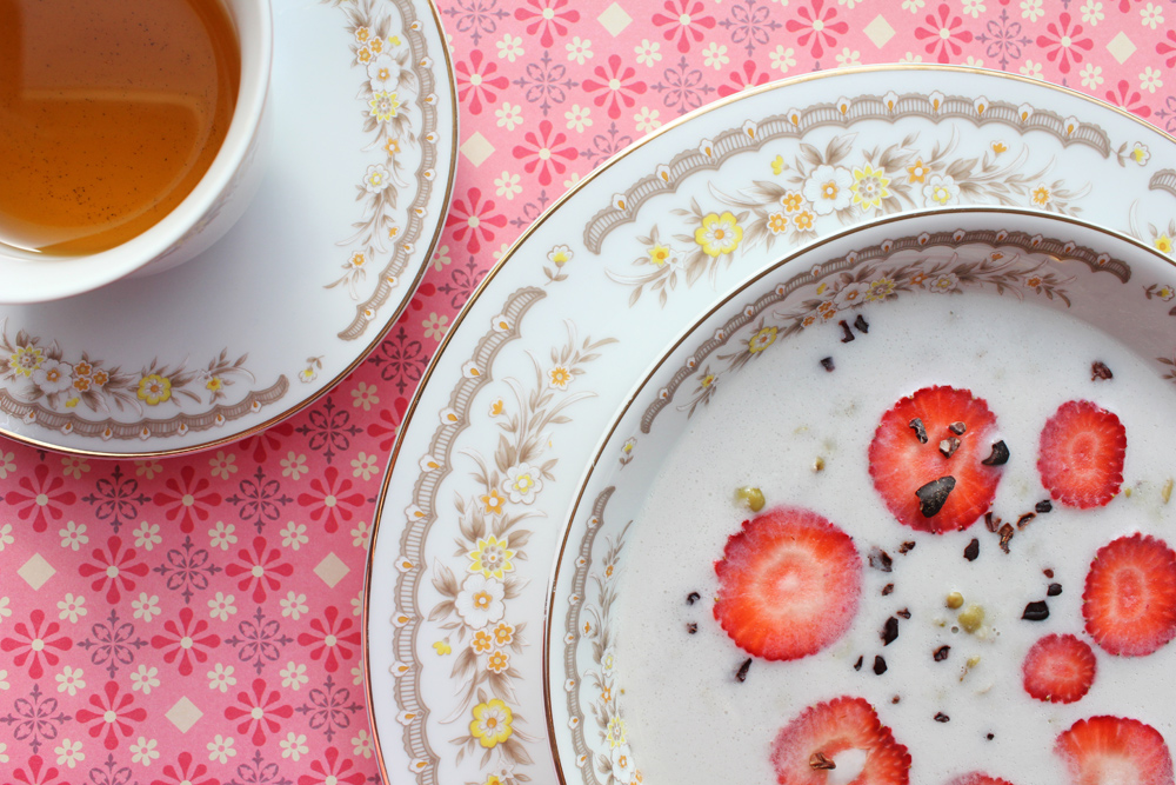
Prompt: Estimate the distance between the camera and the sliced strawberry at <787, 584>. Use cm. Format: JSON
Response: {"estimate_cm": 21.6}

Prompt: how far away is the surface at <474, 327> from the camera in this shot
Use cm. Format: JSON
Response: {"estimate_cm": 21.2}

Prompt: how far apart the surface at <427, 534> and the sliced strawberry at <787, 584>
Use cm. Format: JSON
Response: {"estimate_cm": 8.0}

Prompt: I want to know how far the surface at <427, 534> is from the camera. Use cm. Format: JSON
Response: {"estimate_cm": 21.3}

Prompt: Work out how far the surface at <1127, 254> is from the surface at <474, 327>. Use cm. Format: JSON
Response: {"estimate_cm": 13.7}

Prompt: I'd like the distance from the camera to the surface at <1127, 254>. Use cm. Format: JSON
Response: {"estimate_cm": 20.1}

